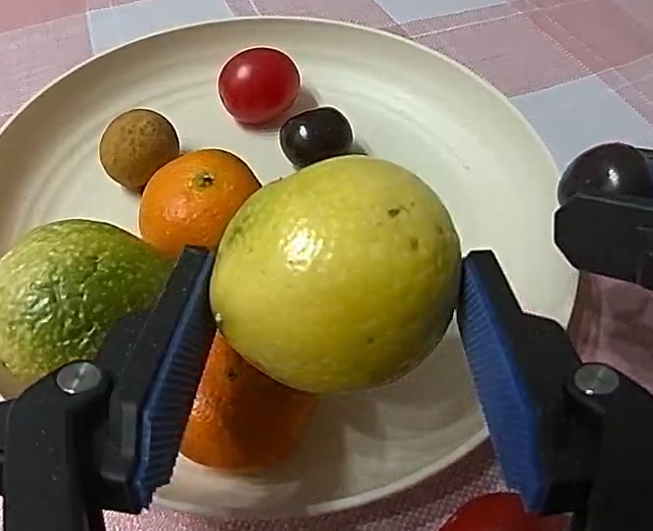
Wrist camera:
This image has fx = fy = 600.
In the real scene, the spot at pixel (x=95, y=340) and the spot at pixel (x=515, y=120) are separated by 0.15 meters, point to point.
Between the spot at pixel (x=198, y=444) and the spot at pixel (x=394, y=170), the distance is 0.08 meters.
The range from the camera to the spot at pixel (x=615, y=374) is 0.08 meters.
